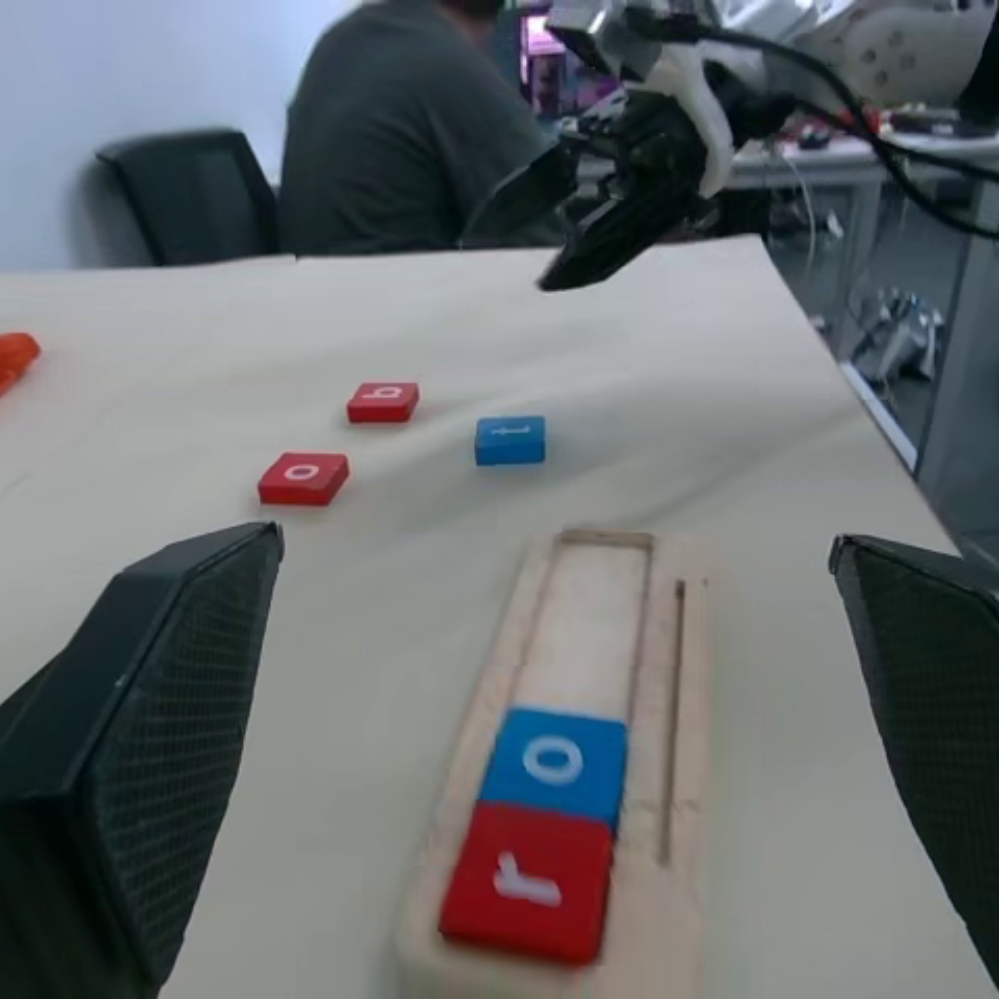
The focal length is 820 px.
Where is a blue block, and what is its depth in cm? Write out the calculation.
Pixel: (552, 760)
Opposite edges: (493, 748), (623, 777)
Apparent size = sqrt((623 - 493)**2 + (777 - 748)**2) = 133 px
Real size ~ 3.0 cm
Depth = focal length * real size / apparent size = 820 * 3.0 / 133 = 18.5 cm
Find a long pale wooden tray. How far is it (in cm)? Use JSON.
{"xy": [654, 914], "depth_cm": 15.7}
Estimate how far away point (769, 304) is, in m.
0.515
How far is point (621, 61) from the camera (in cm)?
33.7
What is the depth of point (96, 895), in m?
0.060
